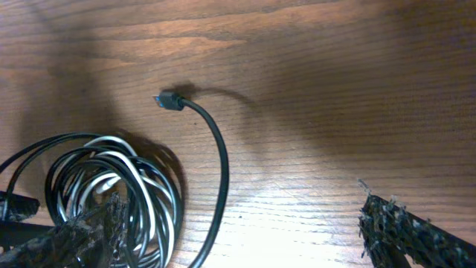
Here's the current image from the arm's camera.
the small plug left-right relation to gripper: left
the small plug above/below tool axis (wrist cam): up by 15 mm
